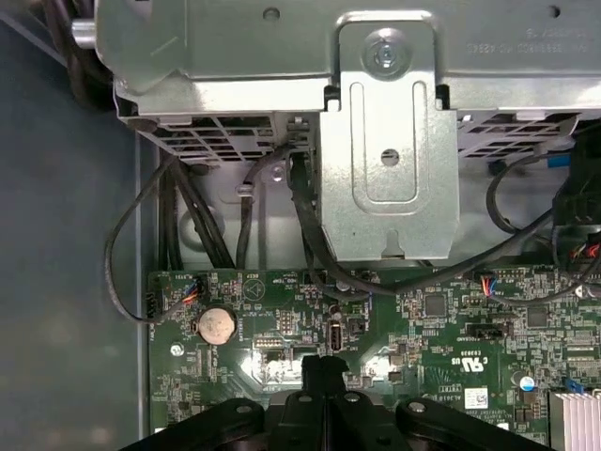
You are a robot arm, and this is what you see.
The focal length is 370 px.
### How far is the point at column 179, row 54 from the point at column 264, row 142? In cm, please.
roughly 6.2 centimeters

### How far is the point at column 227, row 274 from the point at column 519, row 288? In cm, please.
roughly 16.7 centimeters

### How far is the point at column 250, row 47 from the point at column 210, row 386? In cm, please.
roughly 17.5 centimeters

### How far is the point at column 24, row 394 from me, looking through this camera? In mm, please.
Close to 119 millimeters.

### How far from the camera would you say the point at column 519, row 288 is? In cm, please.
It's roughly 21.1 centimeters from the lens.

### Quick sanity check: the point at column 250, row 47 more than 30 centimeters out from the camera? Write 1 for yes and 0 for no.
0

